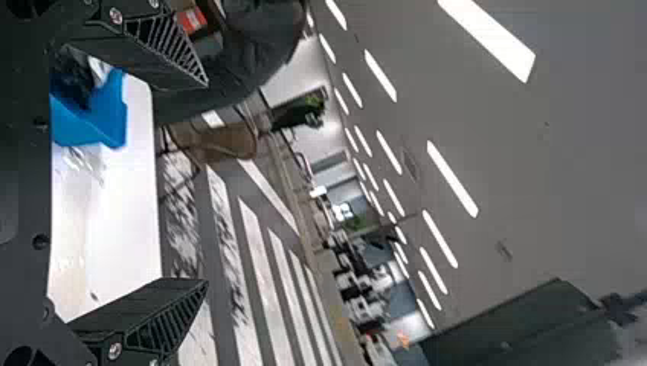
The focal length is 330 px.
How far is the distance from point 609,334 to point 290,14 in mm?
1813

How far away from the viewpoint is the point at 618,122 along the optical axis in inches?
71.78

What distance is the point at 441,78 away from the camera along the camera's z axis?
3.726 m

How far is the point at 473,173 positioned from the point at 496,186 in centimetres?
45.4

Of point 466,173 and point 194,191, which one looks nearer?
point 194,191

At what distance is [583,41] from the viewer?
5.992 ft

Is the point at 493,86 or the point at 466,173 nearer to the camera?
the point at 493,86

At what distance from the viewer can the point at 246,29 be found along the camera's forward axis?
1415 mm

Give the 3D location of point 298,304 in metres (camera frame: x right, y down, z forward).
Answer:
(-0.413, 1.669, 4.493)

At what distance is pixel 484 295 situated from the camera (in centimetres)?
544.4

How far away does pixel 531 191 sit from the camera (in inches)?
115.65

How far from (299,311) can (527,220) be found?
291.8 centimetres

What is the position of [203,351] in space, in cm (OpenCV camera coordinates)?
(-73.3, 99.9, 192.9)

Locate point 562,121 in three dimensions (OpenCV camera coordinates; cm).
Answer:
(158.0, -40.9, 222.3)

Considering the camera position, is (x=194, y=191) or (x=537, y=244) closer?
(x=194, y=191)

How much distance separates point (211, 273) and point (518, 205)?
9.551ft

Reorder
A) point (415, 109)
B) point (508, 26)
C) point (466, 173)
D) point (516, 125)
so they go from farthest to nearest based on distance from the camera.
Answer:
1. point (415, 109)
2. point (466, 173)
3. point (516, 125)
4. point (508, 26)

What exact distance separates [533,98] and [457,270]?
488.8 cm

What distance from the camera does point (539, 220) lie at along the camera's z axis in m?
3.006

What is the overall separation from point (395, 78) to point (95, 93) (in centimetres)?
509.8

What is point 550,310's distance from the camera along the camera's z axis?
1354 millimetres

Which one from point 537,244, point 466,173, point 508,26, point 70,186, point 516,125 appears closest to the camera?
point 70,186

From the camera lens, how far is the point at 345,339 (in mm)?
6628
